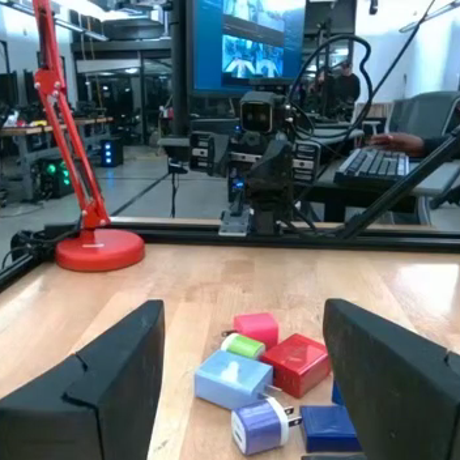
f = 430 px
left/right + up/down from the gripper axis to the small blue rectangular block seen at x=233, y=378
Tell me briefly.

Move 1.4 cm to the right and 17.5 cm down.

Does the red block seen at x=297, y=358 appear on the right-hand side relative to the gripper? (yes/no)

yes

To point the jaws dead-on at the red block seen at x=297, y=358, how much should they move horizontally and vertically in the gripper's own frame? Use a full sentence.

It's 7.4 cm to the right and 17.5 cm down in the gripper's frame.

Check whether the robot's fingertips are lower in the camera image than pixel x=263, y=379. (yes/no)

No.

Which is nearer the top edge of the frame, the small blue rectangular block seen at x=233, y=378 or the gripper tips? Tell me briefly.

The gripper tips are nearer the top of the frame than the small blue rectangular block seen at x=233, y=378.

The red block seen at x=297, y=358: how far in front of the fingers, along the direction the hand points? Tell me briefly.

22.6 cm in the pointing direction.

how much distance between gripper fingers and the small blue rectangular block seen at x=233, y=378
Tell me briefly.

Distance is 26.4 cm.

